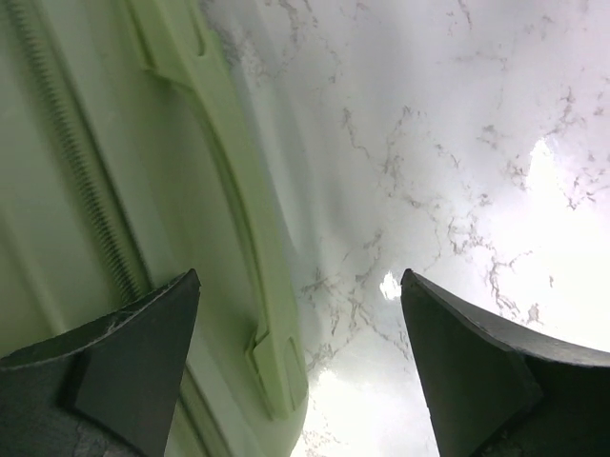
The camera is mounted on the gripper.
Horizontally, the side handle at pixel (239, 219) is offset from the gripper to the left.
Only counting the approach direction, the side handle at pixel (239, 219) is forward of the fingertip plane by 1.6 centimeters.
